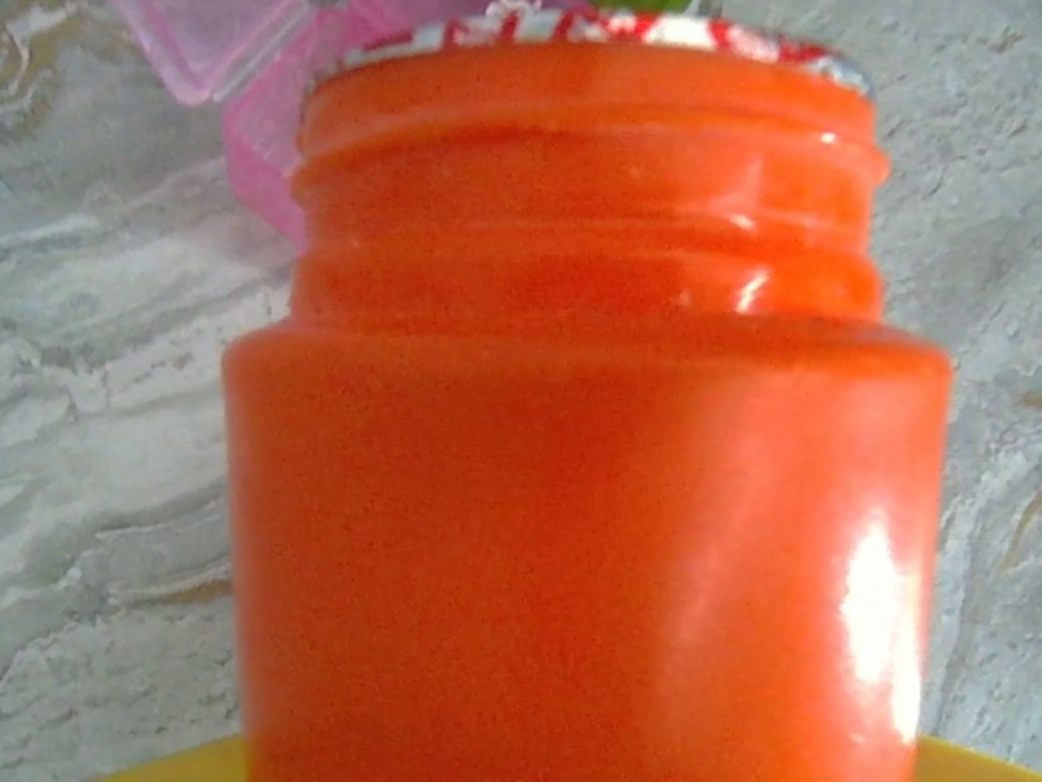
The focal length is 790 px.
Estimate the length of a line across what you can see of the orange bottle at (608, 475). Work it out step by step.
Physical size ≈ 5.0 cm
Edge pixels: (231, 475), (939, 475)
Size in the image = 939 - 231 = 708 px
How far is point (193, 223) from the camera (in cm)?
12.0
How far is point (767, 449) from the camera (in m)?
0.05
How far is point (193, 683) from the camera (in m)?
0.12
